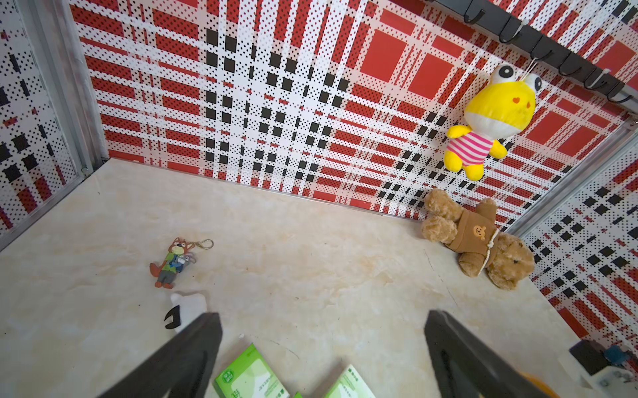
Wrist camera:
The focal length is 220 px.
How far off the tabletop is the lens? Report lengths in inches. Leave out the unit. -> 14.1
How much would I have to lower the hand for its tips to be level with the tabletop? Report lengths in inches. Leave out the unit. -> 10.4
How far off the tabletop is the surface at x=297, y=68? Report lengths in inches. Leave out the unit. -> 10.8
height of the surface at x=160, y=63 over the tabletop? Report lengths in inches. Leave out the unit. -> 8.0
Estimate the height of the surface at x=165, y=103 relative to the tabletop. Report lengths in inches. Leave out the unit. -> 5.2
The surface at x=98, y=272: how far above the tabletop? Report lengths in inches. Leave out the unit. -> 0.0
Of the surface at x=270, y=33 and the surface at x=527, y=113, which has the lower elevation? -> surface at x=270, y=33
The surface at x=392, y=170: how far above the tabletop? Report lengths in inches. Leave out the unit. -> 4.7
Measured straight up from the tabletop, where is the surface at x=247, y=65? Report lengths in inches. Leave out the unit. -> 9.8
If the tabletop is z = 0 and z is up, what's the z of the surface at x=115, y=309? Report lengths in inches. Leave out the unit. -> 0.0
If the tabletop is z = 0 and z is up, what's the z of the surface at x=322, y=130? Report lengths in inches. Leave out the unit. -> 6.7
